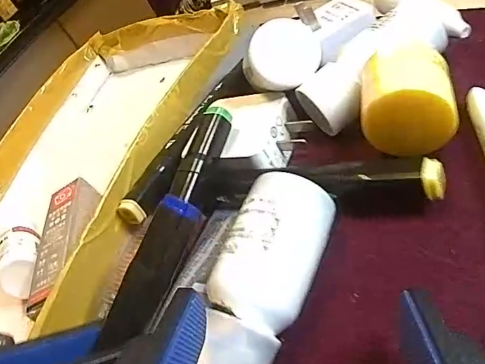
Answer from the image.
Determine the physical width of the white bottle at [263, 273].
1: 0.033 m
2: 0.007 m
3: 0.016 m
4: 0.004 m
Answer: 1
What is the longest measurement of the white bottle at [263, 273]?
1: 0.081 m
2: 0.119 m
3: 0.055 m
Answer: 3
From the camera, how far is the white bottle at [263, 273]?
1: 0.082 m
2: 0.139 m
Answer: 2
